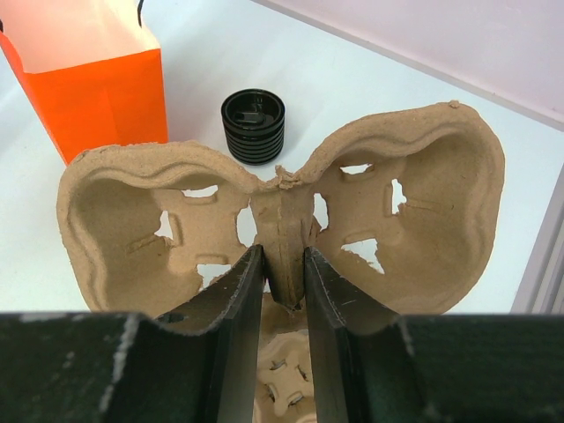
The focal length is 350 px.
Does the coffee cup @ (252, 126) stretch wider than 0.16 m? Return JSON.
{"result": false}

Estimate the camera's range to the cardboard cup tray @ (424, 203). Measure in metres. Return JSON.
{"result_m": 0.178}

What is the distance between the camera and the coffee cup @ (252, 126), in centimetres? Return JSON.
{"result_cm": 49.3}

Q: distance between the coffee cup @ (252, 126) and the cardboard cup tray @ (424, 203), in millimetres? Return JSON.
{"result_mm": 358}

